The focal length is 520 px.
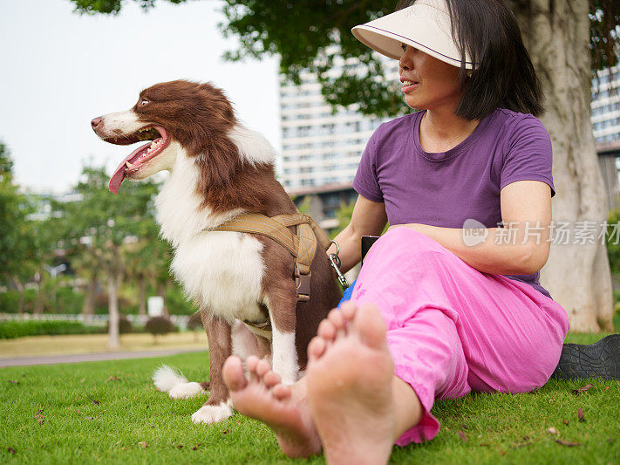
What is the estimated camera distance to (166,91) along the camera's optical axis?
2.89m

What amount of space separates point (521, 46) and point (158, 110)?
189 cm

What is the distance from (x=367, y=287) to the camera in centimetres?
192

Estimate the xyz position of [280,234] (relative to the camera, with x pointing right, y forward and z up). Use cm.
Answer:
(-15, 268, -1)

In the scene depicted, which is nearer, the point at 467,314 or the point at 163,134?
the point at 467,314

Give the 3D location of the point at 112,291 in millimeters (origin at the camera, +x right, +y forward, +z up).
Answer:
(-11843, 31463, -3562)

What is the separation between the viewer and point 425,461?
5.34ft

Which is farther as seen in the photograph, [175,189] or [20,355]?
[20,355]

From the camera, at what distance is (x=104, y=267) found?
102 feet

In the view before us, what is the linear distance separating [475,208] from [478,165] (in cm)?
20

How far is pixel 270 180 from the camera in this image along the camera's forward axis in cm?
289

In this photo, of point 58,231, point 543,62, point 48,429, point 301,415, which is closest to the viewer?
point 301,415

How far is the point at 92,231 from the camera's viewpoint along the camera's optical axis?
2901cm

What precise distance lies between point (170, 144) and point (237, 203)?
54cm

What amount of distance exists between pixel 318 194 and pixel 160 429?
5884 centimetres

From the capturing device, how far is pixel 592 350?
2.88m

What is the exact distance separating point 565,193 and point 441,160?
536 cm

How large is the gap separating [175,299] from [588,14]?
49.6 metres

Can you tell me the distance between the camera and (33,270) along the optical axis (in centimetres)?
2720

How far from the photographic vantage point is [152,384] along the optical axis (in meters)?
4.08

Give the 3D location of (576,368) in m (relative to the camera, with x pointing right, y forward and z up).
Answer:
(1.42, 2.81, -0.72)

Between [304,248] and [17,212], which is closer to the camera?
[304,248]

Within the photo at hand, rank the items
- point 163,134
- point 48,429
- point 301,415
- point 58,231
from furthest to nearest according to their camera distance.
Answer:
point 58,231 → point 163,134 → point 48,429 → point 301,415
